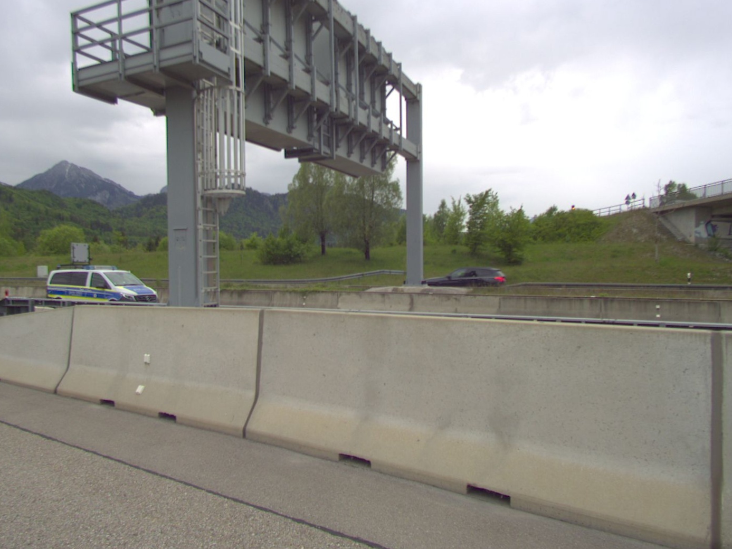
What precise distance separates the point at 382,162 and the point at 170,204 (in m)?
12.5

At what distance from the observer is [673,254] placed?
51816 mm

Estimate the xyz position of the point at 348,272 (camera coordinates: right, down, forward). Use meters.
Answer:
(-1.66, -0.21, 48.62)

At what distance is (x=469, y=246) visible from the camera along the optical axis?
53.4 m

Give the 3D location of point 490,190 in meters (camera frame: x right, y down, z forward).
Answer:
(12.10, -8.02, 53.12)

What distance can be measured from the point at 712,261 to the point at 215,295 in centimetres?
5110

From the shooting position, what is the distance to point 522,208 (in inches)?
1989

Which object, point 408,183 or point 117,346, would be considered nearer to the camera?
point 117,346

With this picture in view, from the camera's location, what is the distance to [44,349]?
7.05 meters

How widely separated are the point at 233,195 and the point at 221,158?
2.65 ft

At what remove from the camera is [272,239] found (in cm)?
5485

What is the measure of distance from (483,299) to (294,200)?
3899 centimetres

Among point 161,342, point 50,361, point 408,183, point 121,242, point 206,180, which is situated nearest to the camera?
point 161,342

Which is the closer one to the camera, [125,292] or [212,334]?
[212,334]

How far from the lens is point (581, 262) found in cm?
5160

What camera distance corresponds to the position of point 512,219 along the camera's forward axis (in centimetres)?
4956

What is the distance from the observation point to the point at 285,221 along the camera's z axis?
58.0 m

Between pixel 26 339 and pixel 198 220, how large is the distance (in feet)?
10.9

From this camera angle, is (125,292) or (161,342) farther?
(125,292)

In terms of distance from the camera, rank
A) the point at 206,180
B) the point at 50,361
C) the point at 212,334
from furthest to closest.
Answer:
the point at 206,180 > the point at 50,361 > the point at 212,334

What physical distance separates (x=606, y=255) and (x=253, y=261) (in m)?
36.6

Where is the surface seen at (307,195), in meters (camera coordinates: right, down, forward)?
(-6.28, -8.17, 55.73)

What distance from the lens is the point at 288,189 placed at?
58.8 metres
